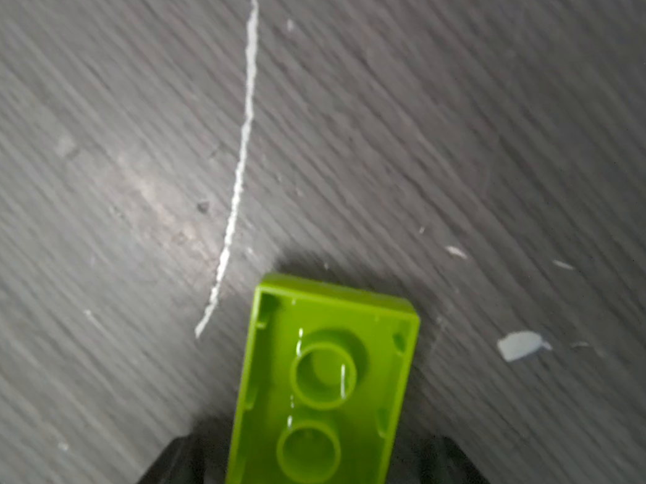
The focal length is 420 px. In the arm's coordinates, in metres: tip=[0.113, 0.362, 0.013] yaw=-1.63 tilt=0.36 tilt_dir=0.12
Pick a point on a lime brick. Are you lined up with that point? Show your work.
Lime brick: pixel (326, 378)
Going straight down, the gripper lands at: (322, 456)
Gap right in the picture ≈ 0.002 m
Gap up in the picture ≈ 0.022 m
Picture right, in the arm's axes = (cos(yaw), sin(yaw)) = (cos(-1.63), sin(-1.63)) = (-0.059, -0.998)
Picture up, in the arm's axes = (-sin(yaw), cos(yaw)) = (0.998, -0.059)
Move = gap right × picture right + gap up × picture up = 0.002 × (-0.059, -0.998) + 0.022 × (0.998, -0.059) = (0.022, -0.003) m
Goal = tip + move = (0.113, 0.362) + (0.022, -0.003) = (0.135, 0.359) m
Distance to move = √(0.022² + (-0.003)²) = 0.022 m
Lined up (within 0.02 m)? 0.022 ≥ 0.02, so no
